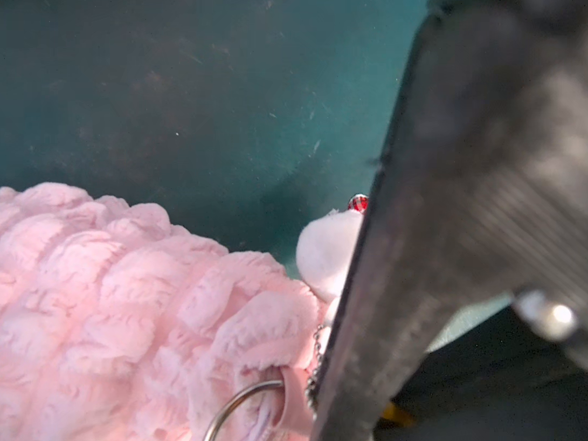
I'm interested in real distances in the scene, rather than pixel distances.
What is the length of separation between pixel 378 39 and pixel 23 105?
0.658 feet

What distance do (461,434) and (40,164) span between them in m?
0.223

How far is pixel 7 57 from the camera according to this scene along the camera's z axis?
21.0cm

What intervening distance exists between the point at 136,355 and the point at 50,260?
0.153 feet

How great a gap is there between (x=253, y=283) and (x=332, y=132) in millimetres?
136

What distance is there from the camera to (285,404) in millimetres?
106

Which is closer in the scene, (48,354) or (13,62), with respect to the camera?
(48,354)

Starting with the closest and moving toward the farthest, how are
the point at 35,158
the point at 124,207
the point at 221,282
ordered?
the point at 221,282
the point at 124,207
the point at 35,158

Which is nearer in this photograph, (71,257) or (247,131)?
(71,257)

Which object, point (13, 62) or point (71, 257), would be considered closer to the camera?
point (71, 257)

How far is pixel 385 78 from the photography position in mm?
242

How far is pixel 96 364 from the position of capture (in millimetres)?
124

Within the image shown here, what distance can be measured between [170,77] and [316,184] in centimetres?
9.7

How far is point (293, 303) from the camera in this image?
114 mm

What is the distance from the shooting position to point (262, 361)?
109 millimetres

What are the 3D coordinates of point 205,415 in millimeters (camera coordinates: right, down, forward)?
(-25, 54, 111)

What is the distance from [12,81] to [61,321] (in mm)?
135

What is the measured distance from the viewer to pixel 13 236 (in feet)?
0.496

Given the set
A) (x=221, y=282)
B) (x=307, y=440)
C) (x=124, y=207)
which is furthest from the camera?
(x=124, y=207)

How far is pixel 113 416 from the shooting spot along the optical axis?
12.3 cm

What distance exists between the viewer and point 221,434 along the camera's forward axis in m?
0.109

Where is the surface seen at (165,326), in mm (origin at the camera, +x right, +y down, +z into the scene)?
(-40, 33, 128)

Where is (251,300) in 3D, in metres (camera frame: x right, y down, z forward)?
(-0.012, 0.024, 0.118)
